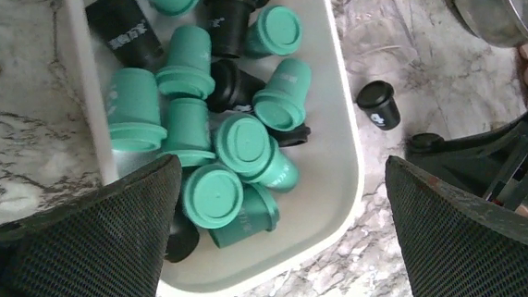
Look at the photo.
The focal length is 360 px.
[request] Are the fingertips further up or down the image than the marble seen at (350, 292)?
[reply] Up.
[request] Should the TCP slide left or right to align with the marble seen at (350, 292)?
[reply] Right.
